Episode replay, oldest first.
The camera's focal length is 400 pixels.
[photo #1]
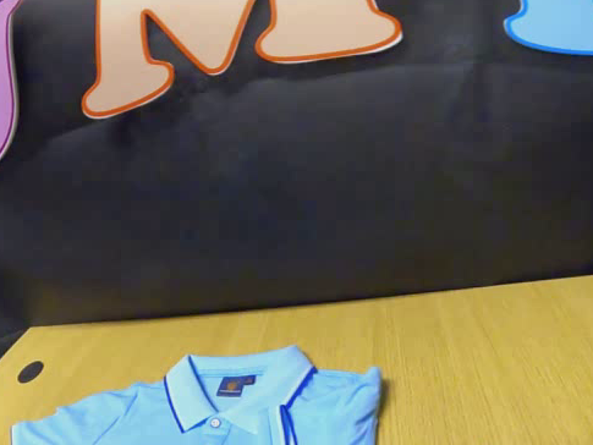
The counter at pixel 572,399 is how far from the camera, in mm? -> 252 mm
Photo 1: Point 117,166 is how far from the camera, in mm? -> 448 mm
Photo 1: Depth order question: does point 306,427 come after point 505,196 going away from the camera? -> no
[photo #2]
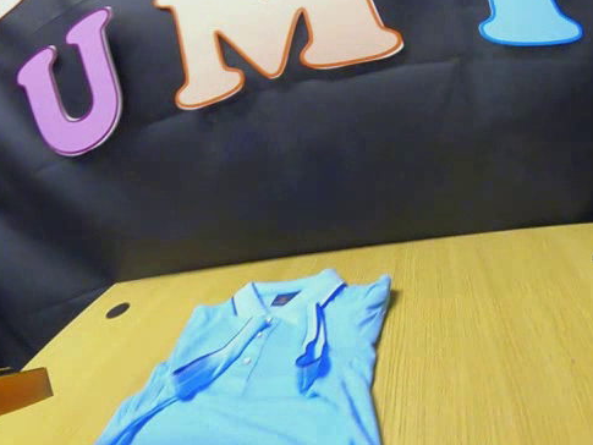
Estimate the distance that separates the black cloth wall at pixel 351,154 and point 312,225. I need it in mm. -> 151 mm
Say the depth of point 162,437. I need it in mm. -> 326 mm
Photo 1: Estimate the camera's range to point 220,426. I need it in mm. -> 323 mm
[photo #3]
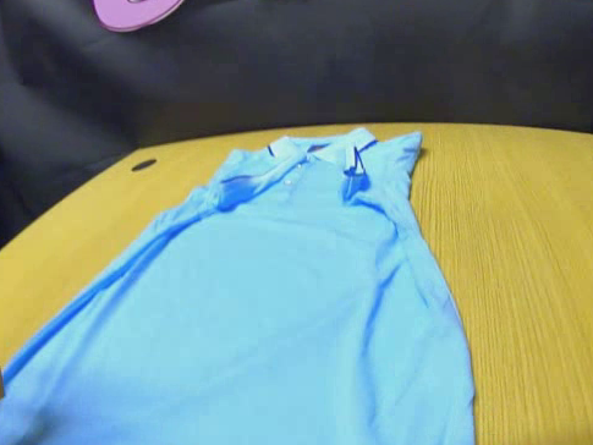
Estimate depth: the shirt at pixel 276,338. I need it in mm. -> 262 mm
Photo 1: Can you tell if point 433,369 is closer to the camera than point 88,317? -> yes
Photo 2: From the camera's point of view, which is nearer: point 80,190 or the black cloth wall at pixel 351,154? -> the black cloth wall at pixel 351,154
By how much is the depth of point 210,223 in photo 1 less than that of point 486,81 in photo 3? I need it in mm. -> 134 mm
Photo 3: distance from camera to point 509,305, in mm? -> 241 mm
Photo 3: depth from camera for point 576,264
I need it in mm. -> 263 mm
